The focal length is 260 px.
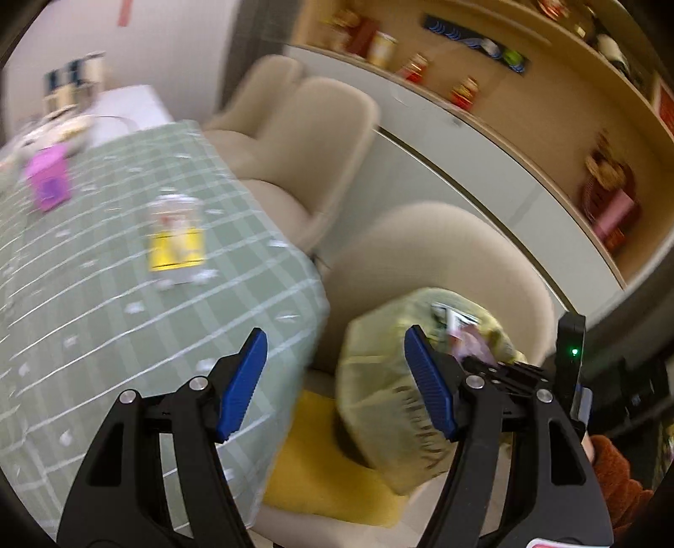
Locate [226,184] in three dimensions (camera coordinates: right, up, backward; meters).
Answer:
(-0.175, 0.137, -0.379)

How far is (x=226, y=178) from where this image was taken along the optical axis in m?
0.391

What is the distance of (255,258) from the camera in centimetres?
31.0

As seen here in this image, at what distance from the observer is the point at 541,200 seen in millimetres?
523

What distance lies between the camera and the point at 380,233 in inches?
13.79

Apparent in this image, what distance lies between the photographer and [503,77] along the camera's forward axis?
0.604 metres

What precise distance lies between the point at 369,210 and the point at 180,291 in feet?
2.784

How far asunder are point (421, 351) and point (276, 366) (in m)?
0.182

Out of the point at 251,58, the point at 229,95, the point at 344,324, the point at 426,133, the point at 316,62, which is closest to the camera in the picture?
the point at 344,324

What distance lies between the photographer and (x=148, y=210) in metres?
0.299

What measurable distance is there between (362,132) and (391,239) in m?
0.477

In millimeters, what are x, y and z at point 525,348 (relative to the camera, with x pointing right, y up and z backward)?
(299, -124, -310)

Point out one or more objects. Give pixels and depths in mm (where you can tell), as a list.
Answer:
- yellow-labelled can (176, 239): 253 mm
- purple box (48, 182)
- green checked table (105, 320)

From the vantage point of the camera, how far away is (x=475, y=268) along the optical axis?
0.333 meters

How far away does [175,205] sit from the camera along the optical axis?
233mm

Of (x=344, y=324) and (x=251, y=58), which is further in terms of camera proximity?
(x=251, y=58)

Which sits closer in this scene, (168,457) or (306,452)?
(168,457)

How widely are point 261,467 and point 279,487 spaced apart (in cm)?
18.9
